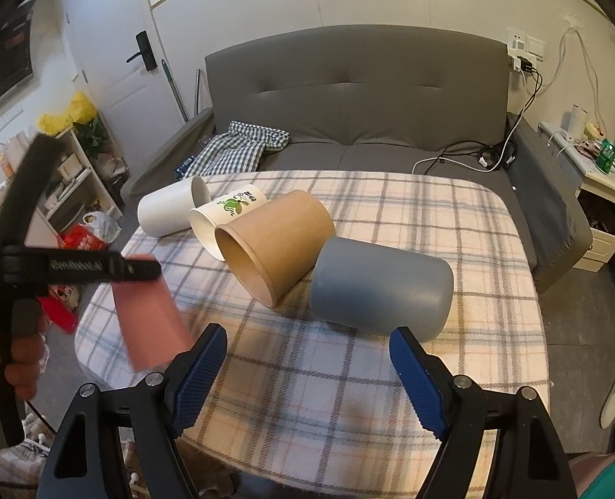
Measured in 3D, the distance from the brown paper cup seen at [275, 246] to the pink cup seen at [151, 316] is 11.4 centimetres.
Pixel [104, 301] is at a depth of 28.2 centimetres.
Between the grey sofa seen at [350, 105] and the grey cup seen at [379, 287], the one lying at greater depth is the grey sofa.
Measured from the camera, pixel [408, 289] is 16.2 centimetres away.
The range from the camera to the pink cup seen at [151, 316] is 16.5 centimetres.
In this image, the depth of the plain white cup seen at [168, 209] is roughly 30.5 centimetres.
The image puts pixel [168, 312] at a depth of 17.5 centimetres.
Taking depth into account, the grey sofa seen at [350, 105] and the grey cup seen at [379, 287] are 80.3 centimetres apart.
